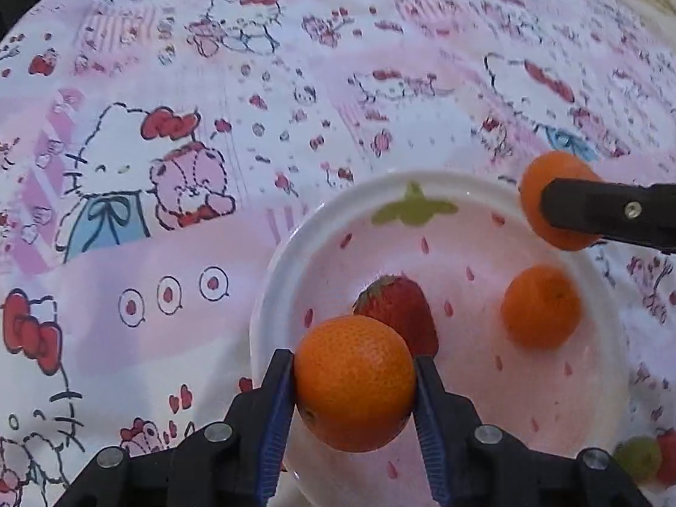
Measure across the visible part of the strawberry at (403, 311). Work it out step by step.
True size ≈ 4.0 cm
Edges: (368, 286), (437, 336)
Size in pixels = √((437 - 368)² + (336 - 286)²) = 85 px
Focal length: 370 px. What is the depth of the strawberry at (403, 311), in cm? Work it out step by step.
Depth = focal length · true size / size in pixels = 370 · 4.0 / 85 = 17.4 cm
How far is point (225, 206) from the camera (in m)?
0.178
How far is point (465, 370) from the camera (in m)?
0.179
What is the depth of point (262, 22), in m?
0.284
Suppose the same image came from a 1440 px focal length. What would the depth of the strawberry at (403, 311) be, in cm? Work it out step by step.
Depth = focal length · true size / size in pixels = 1440 · 4.0 / 85 = 67.8 cm
